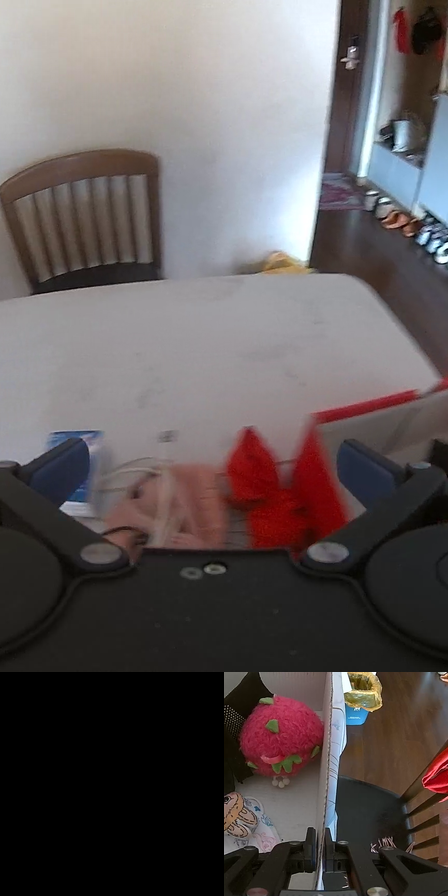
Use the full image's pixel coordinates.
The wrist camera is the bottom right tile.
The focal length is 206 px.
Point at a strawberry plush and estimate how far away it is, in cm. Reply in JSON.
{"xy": [281, 738], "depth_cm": 18.9}
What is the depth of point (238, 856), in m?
0.077
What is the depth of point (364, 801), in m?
0.614
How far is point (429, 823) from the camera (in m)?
0.475
